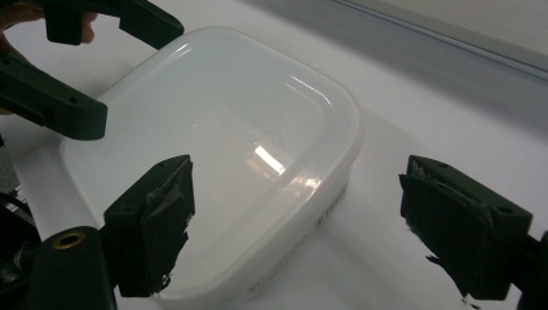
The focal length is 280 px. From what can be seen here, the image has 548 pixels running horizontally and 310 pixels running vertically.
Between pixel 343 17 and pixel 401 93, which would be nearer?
pixel 401 93

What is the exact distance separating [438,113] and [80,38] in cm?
22.9

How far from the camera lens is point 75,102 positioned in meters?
0.12

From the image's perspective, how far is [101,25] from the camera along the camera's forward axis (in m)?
0.31

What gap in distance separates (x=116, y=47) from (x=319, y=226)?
0.27 metres

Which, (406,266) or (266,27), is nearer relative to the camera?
(406,266)

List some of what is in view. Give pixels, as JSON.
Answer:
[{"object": "lid", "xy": [213, 141]}]

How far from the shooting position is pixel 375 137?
0.18 m

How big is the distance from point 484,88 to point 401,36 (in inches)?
2.83

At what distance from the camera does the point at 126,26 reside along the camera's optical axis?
0.583 ft

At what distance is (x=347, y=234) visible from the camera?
15.5cm

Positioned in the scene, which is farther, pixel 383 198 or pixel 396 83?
pixel 396 83

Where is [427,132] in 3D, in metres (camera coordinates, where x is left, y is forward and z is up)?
(-0.096, 0.175, 0.014)

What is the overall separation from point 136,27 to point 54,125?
91 millimetres

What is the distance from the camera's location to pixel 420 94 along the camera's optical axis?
0.622 ft

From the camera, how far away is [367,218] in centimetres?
15.7

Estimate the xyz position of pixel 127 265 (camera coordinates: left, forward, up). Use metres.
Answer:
(0.026, 0.050, -0.020)

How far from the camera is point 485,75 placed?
0.19m
